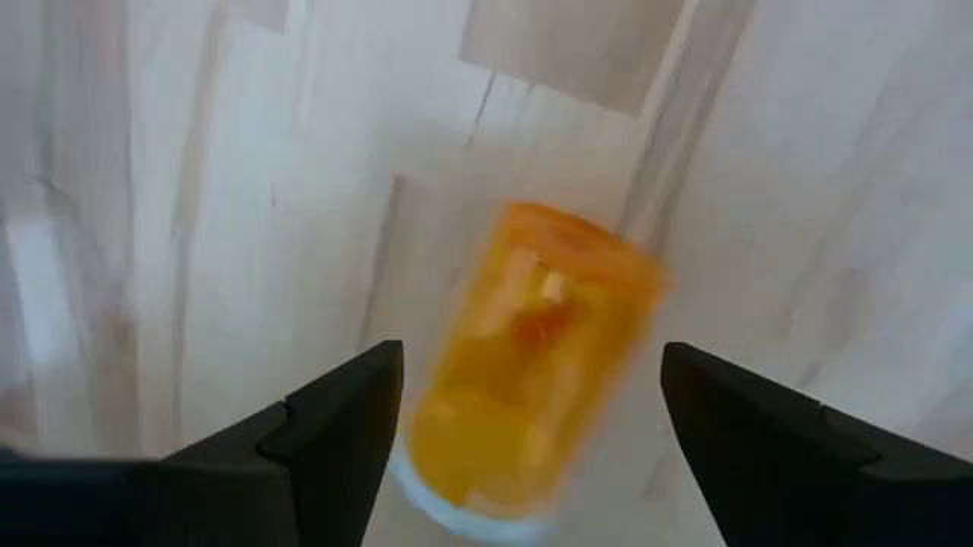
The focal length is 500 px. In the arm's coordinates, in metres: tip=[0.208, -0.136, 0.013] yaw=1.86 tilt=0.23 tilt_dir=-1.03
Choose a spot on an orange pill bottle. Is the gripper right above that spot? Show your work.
Orange pill bottle: at (523, 357)
Spot straight below the gripper: (539, 339)
Error right in the picture ≈ -0.003 m
Error up in the picture ≈ -0.004 m
Picture right, in the arm's axes = (cos(yaw), sin(yaw)) = (cos(1.86), sin(1.86)) = (-0.285, 0.958)
Picture up, in the arm's axes = (-sin(yaw), cos(yaw)) = (-0.958, -0.285)
Move = error right · picture right + error up · picture up = -0.003 · (-0.285, 0.958) + (-0.004) · (-0.958, -0.285) = (0.005, -0.002) m
New position = tip + move = (0.208, -0.136) + (0.005, -0.002) = (0.213, -0.138) m
Distance to move = √(0.005² + (-0.002)²) = 0.005 m
Lined up (within 0.02 m)? 0.005 < 0.02, so yes
